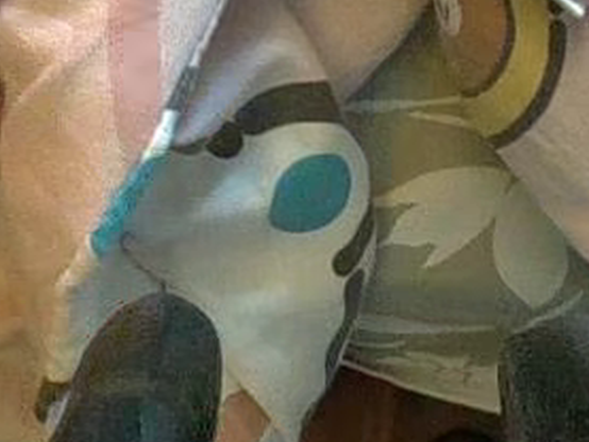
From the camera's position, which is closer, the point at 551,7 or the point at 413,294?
the point at 551,7

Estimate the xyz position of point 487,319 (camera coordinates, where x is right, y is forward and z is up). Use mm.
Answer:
(72, 319, -37)

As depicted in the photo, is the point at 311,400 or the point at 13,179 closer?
the point at 13,179

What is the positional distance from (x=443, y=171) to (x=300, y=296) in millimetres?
59

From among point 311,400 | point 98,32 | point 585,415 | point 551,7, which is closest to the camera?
point 585,415

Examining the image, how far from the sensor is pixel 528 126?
23.0cm

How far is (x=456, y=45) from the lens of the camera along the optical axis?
230 millimetres

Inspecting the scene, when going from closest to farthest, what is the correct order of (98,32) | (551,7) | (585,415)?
(585,415), (98,32), (551,7)

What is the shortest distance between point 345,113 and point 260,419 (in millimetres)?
102

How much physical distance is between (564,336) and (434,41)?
172 mm

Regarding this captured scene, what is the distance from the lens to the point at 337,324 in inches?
11.01

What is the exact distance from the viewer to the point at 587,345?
0.298ft

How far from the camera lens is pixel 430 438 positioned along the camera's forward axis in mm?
673

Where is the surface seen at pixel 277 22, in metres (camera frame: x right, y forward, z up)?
(-0.005, 0.219, 0.049)

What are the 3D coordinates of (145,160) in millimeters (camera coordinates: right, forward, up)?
(-30, 175, 12)

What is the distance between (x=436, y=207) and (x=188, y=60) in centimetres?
11.9

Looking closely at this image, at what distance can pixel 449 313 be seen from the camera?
32.3cm

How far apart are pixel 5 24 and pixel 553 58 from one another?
0.425 ft

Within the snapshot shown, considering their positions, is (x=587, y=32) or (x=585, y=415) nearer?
(x=585, y=415)

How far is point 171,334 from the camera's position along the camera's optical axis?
0.10 m

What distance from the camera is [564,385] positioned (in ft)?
0.28

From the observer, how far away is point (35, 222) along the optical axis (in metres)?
0.19

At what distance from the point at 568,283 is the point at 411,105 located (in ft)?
0.27
